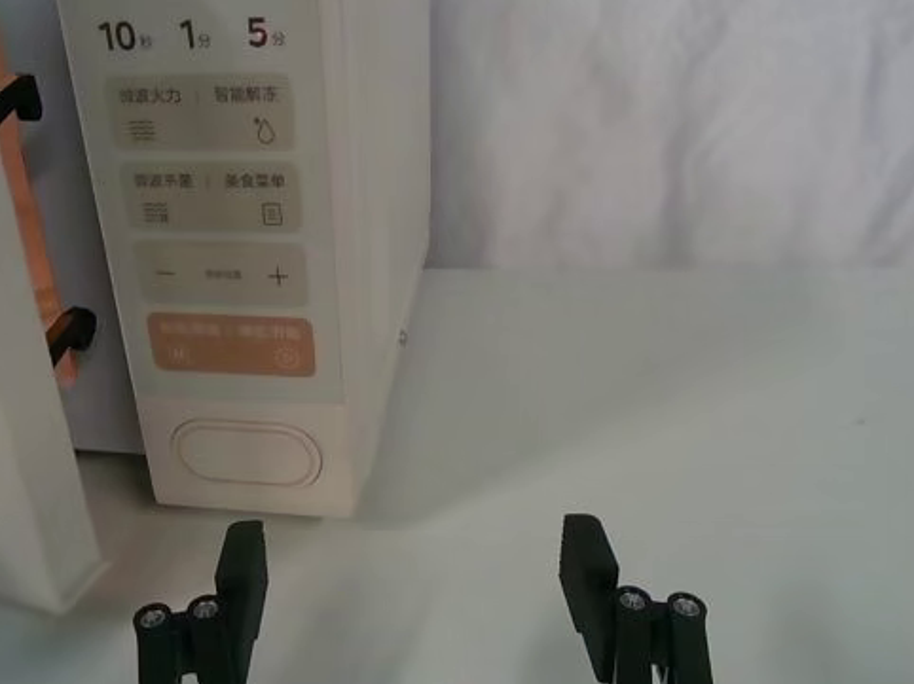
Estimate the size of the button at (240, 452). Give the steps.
True size ≈ 5.5 cm
Edges: (175, 449), (319, 456)
Size in the image = √((319 − 175)² + (456 − 449)²) = 144 px
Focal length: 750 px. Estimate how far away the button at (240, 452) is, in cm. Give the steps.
Distance from the camera = focal length × true size ÷ size in the image = 750 × 5.5 ÷ 144 = 28.6 cm
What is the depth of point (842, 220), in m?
0.563
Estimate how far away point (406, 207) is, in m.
0.393
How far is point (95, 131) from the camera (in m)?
0.231
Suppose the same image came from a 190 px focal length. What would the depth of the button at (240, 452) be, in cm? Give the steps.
Distance from the camera = focal length × true size ÷ size in the image = 190 × 5.5 ÷ 144 = 7.3 cm
